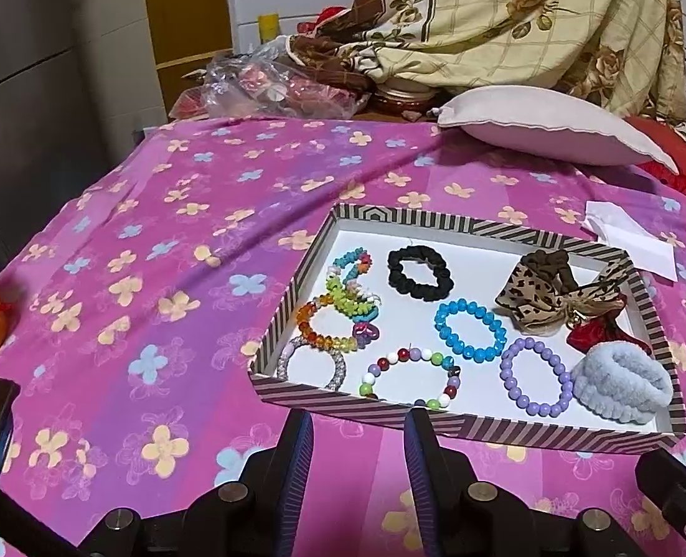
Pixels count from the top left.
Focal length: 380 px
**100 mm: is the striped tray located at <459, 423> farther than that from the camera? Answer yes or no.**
yes

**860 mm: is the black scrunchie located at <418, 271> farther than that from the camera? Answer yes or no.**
no

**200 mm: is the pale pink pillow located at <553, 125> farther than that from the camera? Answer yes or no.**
yes

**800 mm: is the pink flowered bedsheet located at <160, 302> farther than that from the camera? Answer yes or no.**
no

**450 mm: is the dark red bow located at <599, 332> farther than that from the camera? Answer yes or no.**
no

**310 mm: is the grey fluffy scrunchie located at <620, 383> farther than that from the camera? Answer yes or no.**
no

